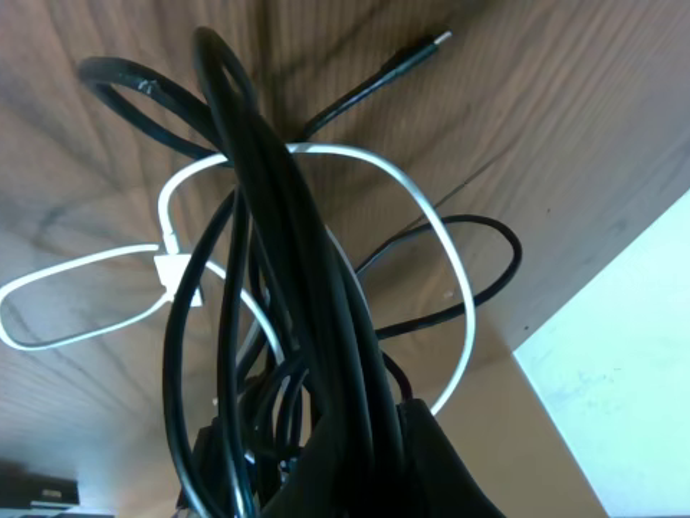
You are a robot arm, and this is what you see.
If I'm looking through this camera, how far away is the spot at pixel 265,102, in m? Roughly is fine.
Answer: 0.18
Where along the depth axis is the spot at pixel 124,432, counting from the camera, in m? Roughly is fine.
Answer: 0.47
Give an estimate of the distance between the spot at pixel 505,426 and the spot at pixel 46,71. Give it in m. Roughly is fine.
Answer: 1.01
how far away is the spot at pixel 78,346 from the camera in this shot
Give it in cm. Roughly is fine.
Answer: 29
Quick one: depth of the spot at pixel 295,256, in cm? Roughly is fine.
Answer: 7
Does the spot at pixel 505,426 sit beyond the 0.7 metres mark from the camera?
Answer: yes
